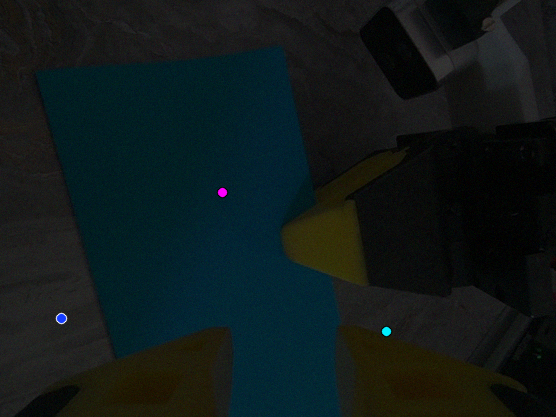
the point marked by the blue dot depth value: 13 cm.
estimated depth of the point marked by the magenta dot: 16 cm.
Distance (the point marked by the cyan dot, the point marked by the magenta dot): 16 cm.
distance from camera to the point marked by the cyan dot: 25 cm.
